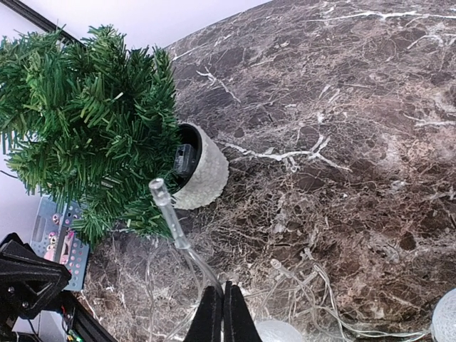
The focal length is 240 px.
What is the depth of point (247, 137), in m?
0.324
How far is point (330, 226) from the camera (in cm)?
21.9
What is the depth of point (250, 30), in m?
0.422
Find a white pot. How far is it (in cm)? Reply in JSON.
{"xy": [206, 183], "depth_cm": 28.2}
